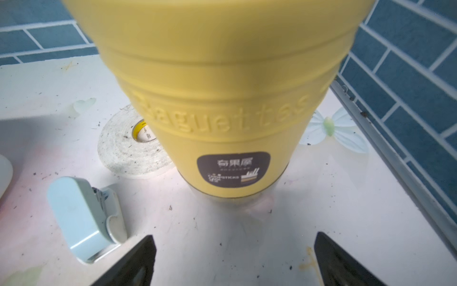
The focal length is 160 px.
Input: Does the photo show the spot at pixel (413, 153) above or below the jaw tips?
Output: above
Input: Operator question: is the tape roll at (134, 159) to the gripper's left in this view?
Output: yes
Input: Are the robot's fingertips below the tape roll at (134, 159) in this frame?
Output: yes
